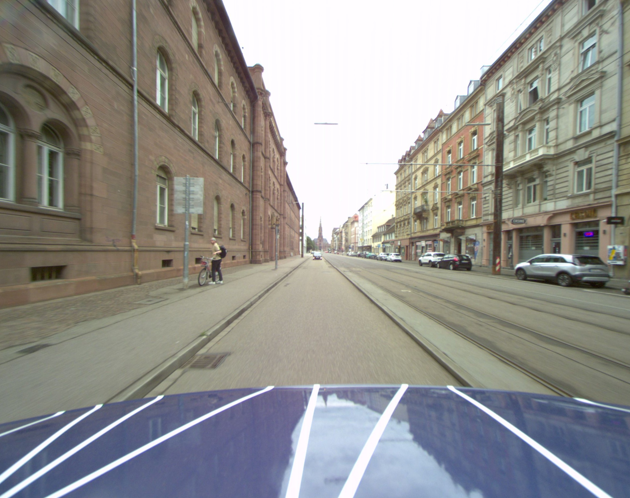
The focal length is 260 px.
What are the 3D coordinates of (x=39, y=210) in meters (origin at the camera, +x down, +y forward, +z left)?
(-1.04, 7.13, 7.46)

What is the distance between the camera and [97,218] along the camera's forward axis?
8182 millimetres

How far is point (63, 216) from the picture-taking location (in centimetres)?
761

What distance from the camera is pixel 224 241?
19.1m

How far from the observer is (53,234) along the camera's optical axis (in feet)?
23.2

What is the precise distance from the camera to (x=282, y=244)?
43.1 meters

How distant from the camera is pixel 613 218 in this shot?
14.4 meters

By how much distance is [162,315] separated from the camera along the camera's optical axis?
20.0 ft

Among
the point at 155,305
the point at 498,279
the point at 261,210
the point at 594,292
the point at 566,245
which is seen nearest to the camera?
the point at 155,305

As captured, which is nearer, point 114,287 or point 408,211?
point 114,287

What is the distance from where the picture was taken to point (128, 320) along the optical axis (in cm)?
555

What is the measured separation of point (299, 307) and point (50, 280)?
6.60 m

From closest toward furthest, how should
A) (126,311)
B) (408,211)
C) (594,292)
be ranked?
(126,311)
(594,292)
(408,211)

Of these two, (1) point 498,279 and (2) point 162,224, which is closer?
(2) point 162,224

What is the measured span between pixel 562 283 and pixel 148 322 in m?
17.0

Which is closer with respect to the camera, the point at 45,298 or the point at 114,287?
the point at 45,298

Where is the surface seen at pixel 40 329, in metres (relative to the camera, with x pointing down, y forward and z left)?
(1.49, 4.83, 5.08)

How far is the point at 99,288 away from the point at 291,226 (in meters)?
56.7

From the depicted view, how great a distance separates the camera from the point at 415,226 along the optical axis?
45.1 m

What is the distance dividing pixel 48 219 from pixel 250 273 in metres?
10.3

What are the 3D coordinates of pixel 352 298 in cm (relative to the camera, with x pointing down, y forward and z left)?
(170, 889, -129)

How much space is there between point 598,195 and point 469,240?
44.8 ft

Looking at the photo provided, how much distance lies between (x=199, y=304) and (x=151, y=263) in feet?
15.8
